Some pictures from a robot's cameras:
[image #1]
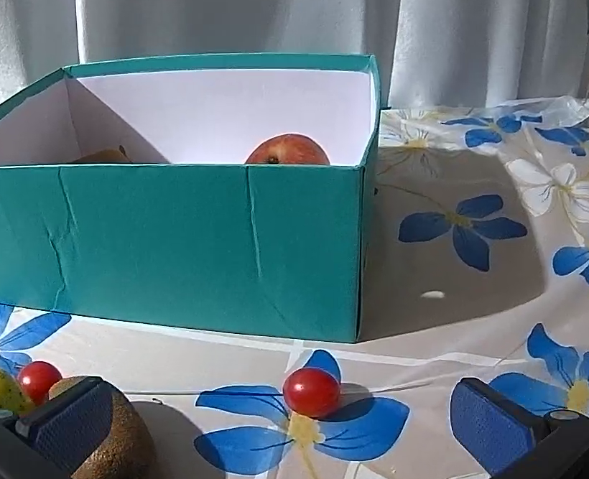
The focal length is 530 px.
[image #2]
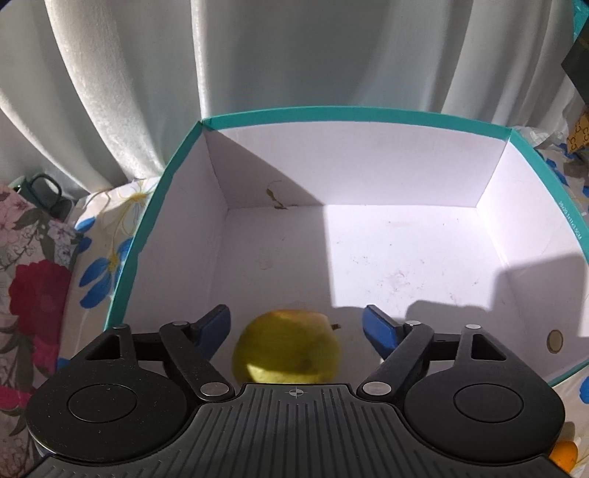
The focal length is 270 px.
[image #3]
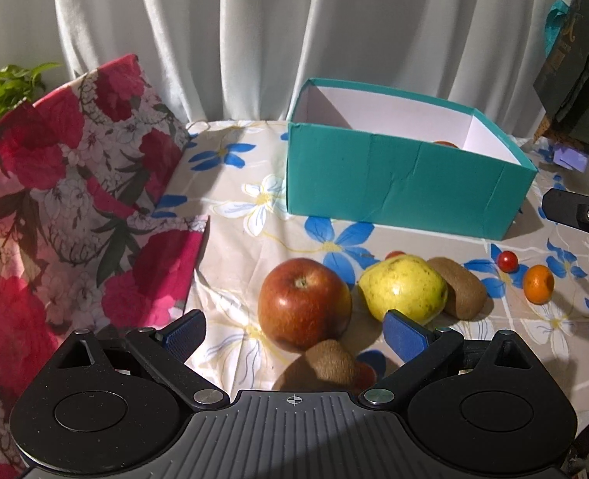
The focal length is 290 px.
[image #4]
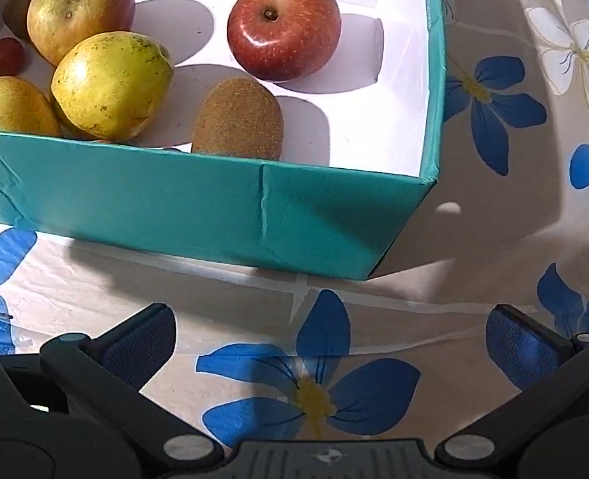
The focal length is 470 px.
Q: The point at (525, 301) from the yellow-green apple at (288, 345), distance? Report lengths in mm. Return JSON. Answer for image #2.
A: {"result_mm": 216}
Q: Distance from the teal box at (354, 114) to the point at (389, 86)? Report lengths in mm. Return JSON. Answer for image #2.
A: {"result_mm": 176}
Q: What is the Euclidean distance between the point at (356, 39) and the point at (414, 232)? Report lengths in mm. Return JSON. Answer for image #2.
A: {"result_mm": 230}
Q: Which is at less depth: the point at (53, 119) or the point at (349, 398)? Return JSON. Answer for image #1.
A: {"result": "point at (349, 398)"}
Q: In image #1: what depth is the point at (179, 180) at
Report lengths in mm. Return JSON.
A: {"result_mm": 255}
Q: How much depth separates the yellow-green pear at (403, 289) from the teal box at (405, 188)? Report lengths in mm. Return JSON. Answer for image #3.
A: {"result_mm": 84}
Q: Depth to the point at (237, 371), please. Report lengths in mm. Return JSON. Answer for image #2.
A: {"result_mm": 149}
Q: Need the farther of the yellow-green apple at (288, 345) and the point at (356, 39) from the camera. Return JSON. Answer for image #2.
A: {"result": "point at (356, 39)"}
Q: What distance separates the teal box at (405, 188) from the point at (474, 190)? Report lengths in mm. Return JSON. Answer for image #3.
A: {"result_mm": 81}
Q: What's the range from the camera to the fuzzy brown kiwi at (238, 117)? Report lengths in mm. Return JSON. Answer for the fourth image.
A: {"result_mm": 232}
